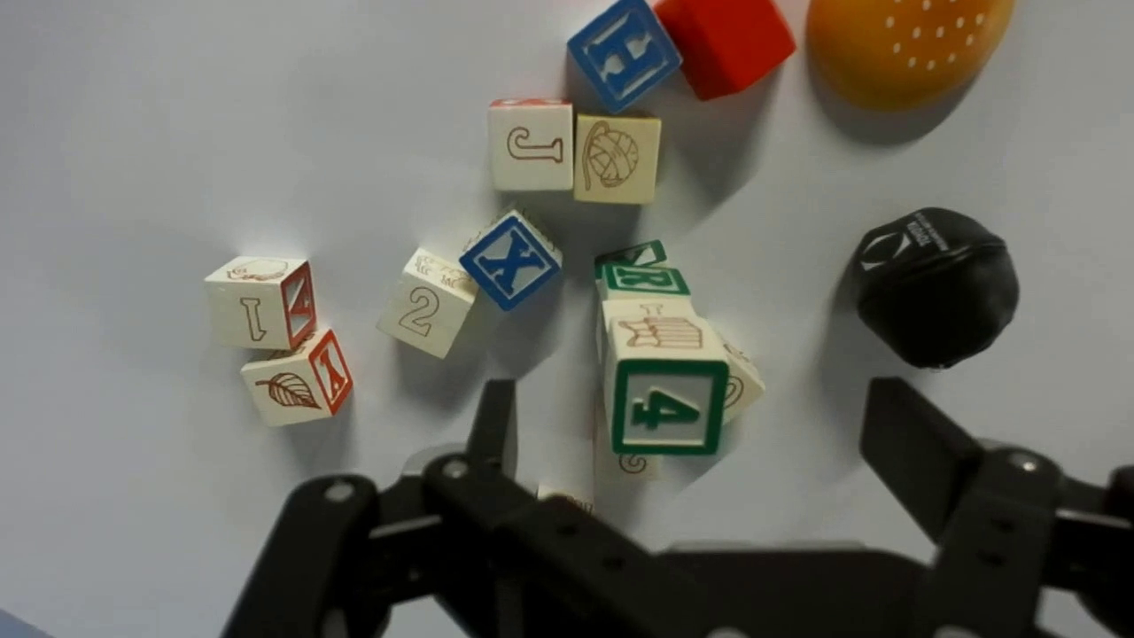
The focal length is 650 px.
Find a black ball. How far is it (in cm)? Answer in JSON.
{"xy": [938, 287], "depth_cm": 23.8}
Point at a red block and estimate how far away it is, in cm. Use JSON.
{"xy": [726, 39], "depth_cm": 21.5}
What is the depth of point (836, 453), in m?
0.32
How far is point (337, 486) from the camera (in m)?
0.11
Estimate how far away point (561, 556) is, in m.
0.09
